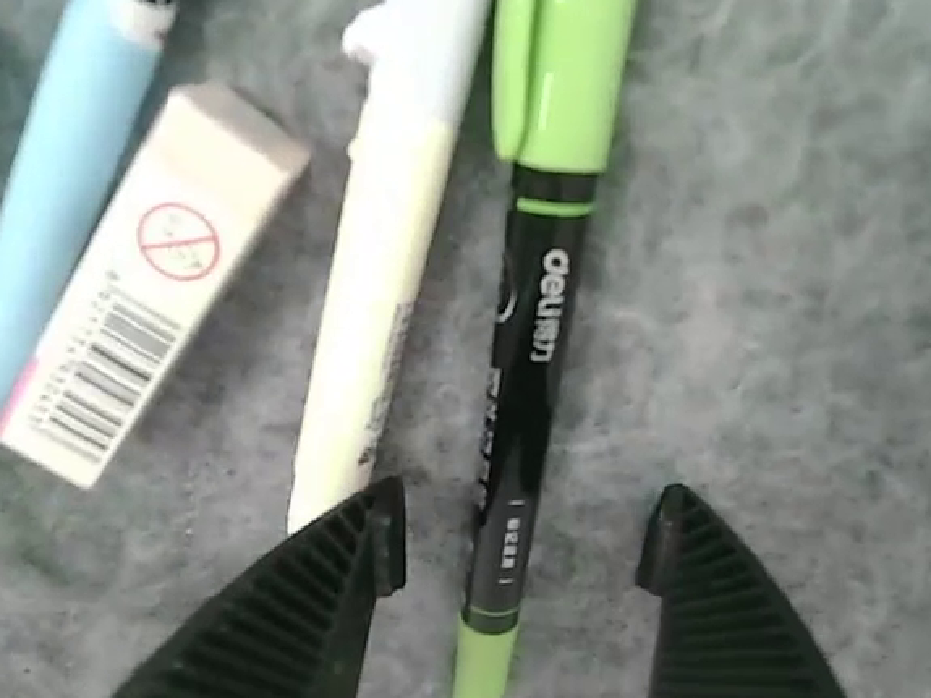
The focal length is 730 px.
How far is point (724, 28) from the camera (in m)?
0.092
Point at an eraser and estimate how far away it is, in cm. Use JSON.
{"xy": [138, 308], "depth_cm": 9.6}
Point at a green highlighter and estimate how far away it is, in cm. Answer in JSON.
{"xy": [522, 405], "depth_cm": 10.6}
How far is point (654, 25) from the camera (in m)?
0.092
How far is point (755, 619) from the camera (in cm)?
9.3
